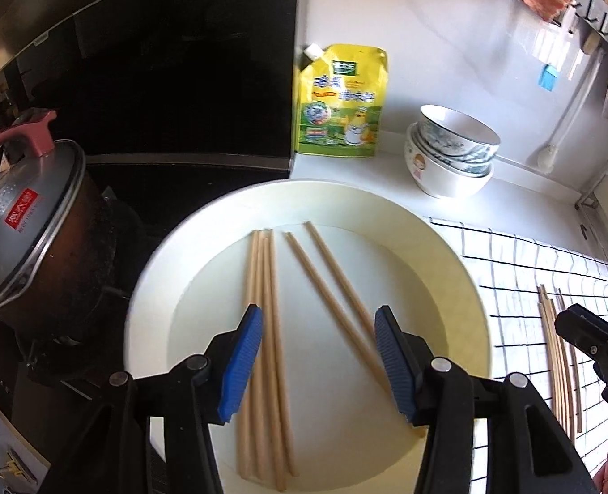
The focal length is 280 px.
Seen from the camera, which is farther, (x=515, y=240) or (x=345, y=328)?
(x=515, y=240)

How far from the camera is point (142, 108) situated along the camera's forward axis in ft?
1.068

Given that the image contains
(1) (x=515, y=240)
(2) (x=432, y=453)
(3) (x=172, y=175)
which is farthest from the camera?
(3) (x=172, y=175)

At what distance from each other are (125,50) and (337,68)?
31.0 centimetres

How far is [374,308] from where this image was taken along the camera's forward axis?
25.1cm

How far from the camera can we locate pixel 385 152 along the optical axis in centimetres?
43.0

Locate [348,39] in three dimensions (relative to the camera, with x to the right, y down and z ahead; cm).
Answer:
(5.8, -28.8, 29.7)

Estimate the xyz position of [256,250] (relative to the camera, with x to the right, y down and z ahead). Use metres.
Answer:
(-0.049, 0.004, 0.277)

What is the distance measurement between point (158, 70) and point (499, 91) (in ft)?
1.677

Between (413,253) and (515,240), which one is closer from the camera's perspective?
(413,253)

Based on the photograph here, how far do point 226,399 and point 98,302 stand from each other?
0.741 ft

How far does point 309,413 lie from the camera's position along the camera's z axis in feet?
0.640

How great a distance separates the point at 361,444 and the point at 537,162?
55.6 cm

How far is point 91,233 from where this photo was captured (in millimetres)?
189

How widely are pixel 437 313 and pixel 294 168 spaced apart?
280mm

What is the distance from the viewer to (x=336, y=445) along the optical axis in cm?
17.9

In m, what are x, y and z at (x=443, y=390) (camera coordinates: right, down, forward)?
(0.037, 0.040, 0.060)

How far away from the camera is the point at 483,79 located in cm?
29.5

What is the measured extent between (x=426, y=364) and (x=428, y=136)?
307 mm

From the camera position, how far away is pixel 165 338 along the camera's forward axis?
0.717 ft

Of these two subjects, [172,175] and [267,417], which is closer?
[267,417]

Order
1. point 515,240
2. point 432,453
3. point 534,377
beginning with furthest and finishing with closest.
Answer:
point 515,240
point 534,377
point 432,453

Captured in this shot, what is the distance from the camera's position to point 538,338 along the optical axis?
0.249 metres
